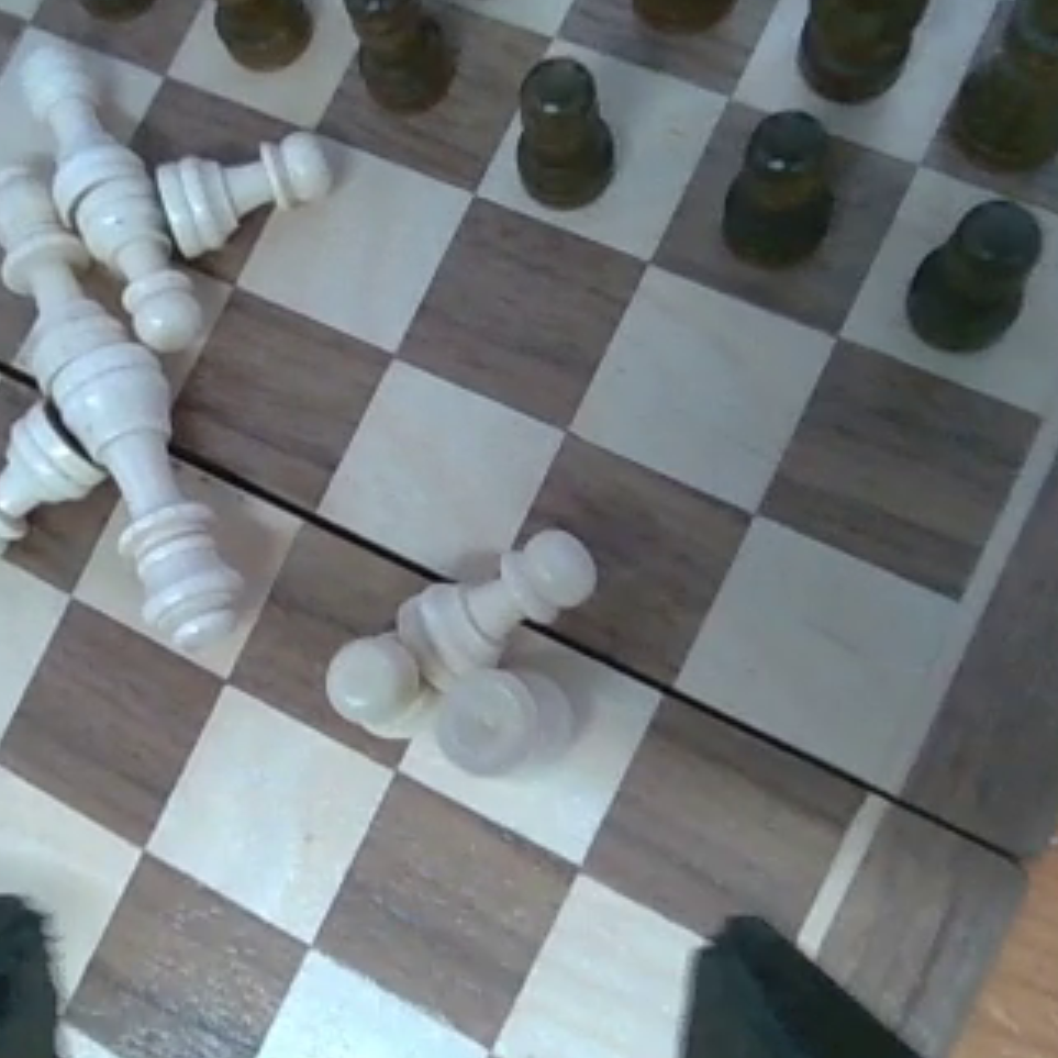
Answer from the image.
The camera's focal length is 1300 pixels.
- From this photo, how wide is the dark square at pixel (901,463) in inches?
- 1.2 inches
